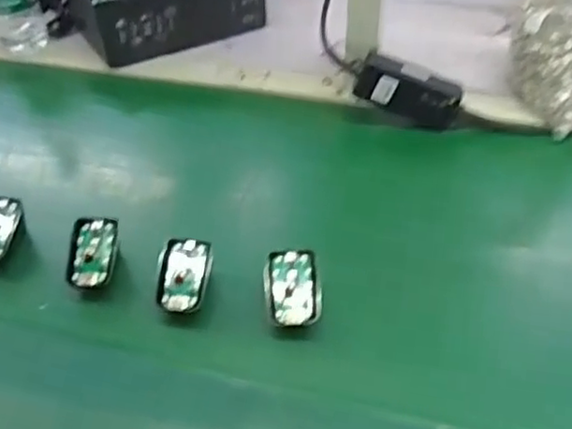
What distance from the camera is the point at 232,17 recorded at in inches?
35.97

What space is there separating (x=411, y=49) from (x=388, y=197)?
0.997 ft

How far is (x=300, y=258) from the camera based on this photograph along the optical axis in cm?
57.1

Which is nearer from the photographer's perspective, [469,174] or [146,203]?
[146,203]

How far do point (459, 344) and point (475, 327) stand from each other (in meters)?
0.05

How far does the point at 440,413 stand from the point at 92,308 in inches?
14.48

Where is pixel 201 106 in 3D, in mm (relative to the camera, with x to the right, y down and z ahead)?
(-133, -171, 1036)

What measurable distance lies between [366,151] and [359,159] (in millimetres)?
23

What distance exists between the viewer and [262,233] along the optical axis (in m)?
1.16

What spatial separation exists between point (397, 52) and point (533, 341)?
15.61 inches

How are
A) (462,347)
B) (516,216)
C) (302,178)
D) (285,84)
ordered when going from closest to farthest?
(462,347), (285,84), (516,216), (302,178)

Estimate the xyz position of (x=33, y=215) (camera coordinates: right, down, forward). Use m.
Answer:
(-0.254, 0.001, 0.651)

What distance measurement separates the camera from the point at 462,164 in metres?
1.01

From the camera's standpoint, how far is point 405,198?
1.10 meters

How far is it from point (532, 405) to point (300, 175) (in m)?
0.56

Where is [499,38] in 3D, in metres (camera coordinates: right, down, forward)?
(0.287, -0.236, 0.897)

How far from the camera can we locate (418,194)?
1088 mm

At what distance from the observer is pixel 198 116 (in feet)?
3.44

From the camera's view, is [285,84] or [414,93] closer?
[414,93]

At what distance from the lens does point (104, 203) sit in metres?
0.67

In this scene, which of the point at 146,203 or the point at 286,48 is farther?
the point at 286,48

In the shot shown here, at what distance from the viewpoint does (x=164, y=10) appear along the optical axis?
0.85m

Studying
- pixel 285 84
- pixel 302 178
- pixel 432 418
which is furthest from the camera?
pixel 302 178
